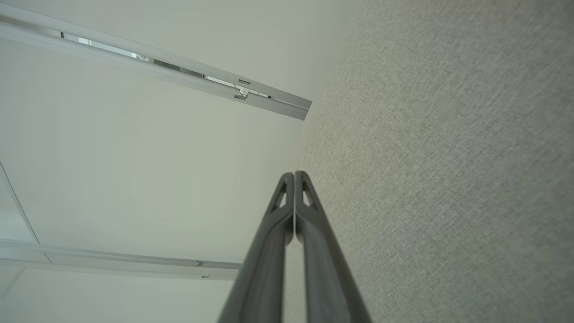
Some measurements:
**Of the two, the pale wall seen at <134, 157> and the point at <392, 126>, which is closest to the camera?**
The point at <392, 126>

